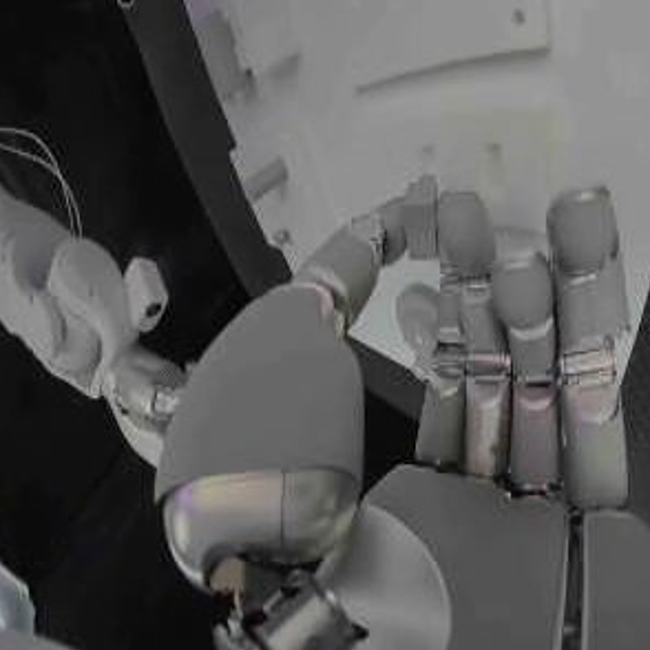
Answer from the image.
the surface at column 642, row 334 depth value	0.09 m
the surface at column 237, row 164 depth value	0.32 m
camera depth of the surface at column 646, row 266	0.08 m
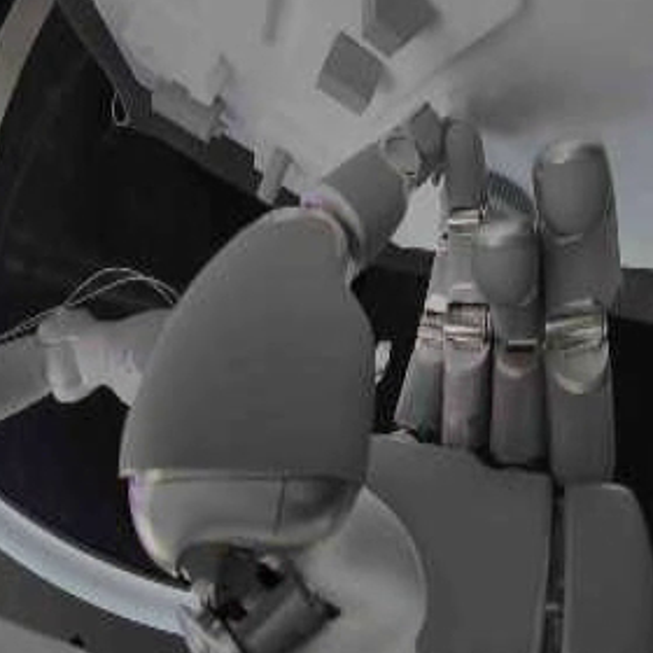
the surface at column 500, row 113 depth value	0.10 m
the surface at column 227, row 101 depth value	0.23 m
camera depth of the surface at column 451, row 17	0.07 m
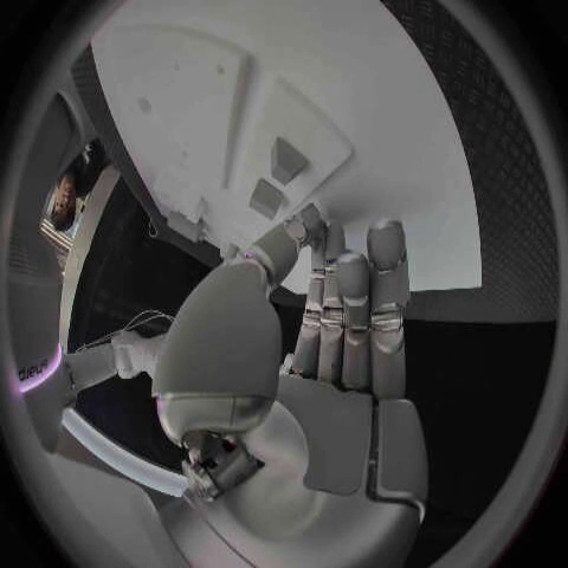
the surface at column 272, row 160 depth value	0.08 m
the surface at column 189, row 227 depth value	0.23 m
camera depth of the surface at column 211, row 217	0.22 m
